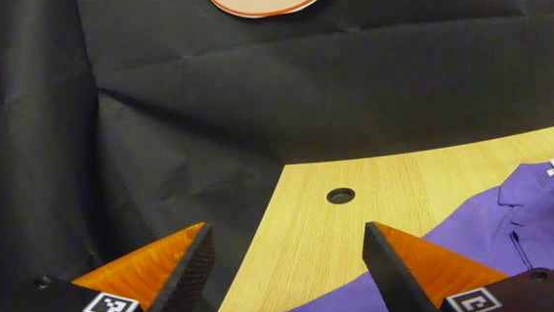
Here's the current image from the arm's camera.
(1) distance the surface at <233, 28> and the surface at <189, 178>
Solution: 0.471 metres.
(2) Okay, the surface at <192, 274> versus the surface at <147, 28>: which one's closer to the camera?
Solution: The surface at <192, 274>.
(3) From the viewpoint of this shot, is the surface at <247, 218> under 1.6 metres away? Reply YES or NO.
Solution: YES.
(4) How far away does the surface at <532, 176> sit from the point where this was shot?
Solution: 0.473 metres.
